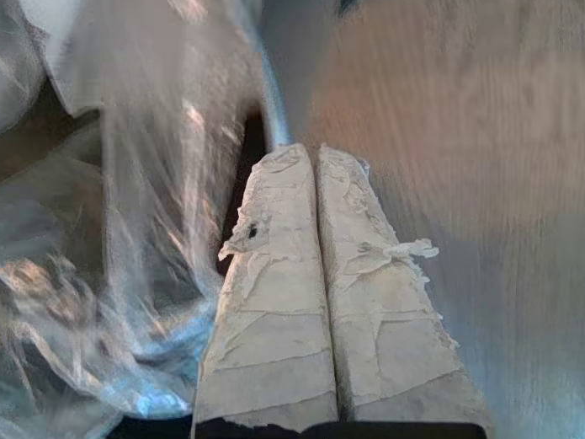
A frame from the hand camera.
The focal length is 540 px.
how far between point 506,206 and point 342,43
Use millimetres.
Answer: 222 mm
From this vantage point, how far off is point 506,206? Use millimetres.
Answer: 510 mm
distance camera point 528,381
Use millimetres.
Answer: 699 mm
